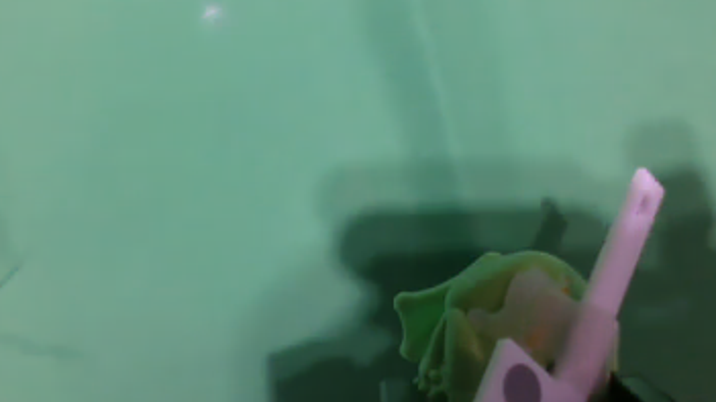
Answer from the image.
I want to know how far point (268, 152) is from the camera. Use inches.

13.3 inches

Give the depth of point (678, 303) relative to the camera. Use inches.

14.2 inches

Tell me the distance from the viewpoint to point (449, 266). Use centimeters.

35.0 centimeters

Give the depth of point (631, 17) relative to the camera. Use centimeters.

34.5 centimeters

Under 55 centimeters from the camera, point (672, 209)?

Yes

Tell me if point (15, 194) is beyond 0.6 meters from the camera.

No

